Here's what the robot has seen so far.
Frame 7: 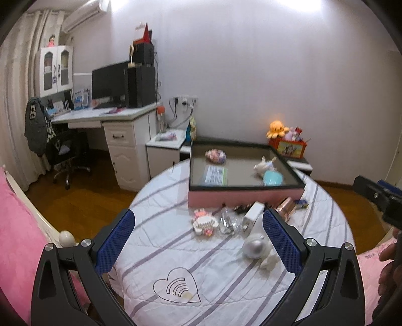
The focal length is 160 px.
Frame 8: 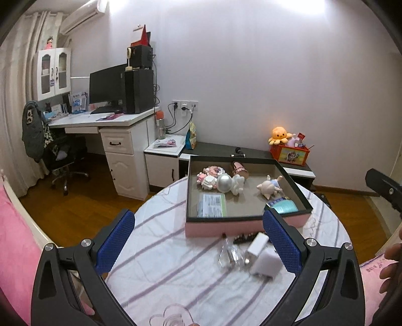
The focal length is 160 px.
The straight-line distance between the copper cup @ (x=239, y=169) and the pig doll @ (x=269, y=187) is 9.9cm.
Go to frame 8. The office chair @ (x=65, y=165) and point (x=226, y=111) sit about 173.4cm from each other.
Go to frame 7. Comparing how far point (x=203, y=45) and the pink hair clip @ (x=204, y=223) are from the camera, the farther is point (x=203, y=45).
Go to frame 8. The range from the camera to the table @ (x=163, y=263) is 22.4cm.
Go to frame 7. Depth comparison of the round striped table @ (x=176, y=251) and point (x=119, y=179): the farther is point (x=119, y=179).
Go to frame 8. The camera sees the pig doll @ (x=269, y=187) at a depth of 36.6cm.
